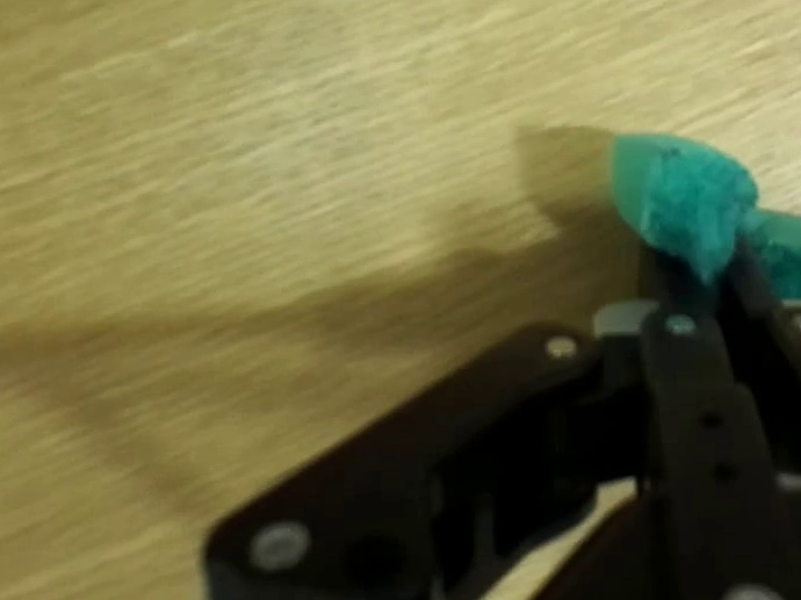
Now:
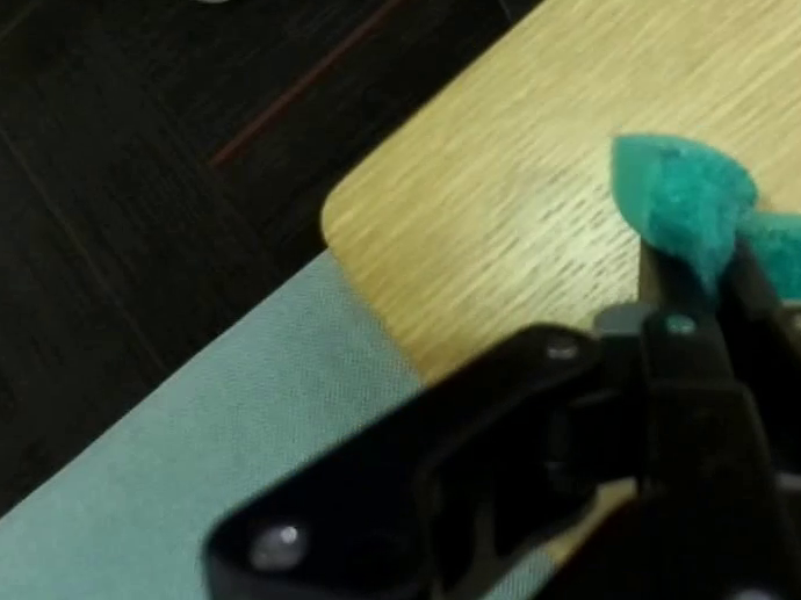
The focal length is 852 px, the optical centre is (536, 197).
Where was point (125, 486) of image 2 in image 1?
out of view
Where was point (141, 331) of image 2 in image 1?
out of view
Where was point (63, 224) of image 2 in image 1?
out of view
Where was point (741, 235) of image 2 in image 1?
on the gripper
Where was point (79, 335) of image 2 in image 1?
out of view
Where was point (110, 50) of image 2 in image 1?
out of view
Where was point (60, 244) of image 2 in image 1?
out of view
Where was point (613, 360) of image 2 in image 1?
on the gripper
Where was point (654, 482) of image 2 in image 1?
on the gripper
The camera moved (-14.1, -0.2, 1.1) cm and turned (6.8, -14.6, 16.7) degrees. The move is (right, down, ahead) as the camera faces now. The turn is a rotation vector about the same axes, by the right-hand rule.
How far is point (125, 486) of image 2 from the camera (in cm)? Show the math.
In image 1: out of view, so can't triangulate
Depth by eye ≈ 50.3 cm
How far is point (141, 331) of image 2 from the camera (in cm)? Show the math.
In image 1: out of view, so can't triangulate
Depth by eye ≈ 100.2 cm
